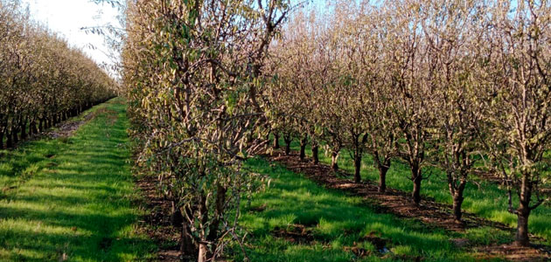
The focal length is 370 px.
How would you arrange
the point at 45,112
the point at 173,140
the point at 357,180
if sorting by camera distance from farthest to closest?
the point at 45,112 > the point at 357,180 > the point at 173,140

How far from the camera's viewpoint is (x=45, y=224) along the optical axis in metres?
8.26

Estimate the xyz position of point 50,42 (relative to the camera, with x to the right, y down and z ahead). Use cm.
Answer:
(-1926, -759, 3125)

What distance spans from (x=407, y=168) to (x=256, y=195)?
884cm

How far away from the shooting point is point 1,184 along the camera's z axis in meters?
11.4

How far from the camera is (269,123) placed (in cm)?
530

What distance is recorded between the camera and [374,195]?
1278 centimetres

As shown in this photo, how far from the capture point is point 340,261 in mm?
7215

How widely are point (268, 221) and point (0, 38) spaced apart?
54.2 ft

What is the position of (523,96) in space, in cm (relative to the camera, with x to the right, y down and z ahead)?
(548, -76, 807)

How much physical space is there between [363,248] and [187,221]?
3.81 meters

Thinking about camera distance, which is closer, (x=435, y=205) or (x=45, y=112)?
(x=435, y=205)

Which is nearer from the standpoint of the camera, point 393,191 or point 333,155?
point 393,191

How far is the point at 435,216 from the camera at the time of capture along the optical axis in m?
10.7

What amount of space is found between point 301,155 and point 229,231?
14522 millimetres

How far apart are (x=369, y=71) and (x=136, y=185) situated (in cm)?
852

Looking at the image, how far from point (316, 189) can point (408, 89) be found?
14.7 feet

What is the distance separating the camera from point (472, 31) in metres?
9.51

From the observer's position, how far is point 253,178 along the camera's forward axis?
5.29 meters

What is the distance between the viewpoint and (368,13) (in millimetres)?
12898

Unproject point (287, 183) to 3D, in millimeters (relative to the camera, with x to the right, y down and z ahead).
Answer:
(426, 1911, 13195)

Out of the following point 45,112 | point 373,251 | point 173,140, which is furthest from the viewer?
point 45,112
